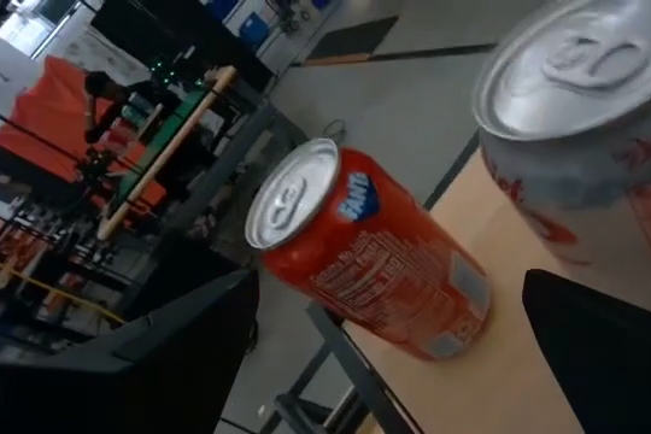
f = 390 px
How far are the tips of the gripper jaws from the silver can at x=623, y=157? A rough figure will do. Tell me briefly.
Around 65 mm, I'd say.
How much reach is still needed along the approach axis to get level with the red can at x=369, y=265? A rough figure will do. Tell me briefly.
38 mm or so.
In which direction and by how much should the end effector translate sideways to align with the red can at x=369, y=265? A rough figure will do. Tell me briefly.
Looks like 7 mm left.
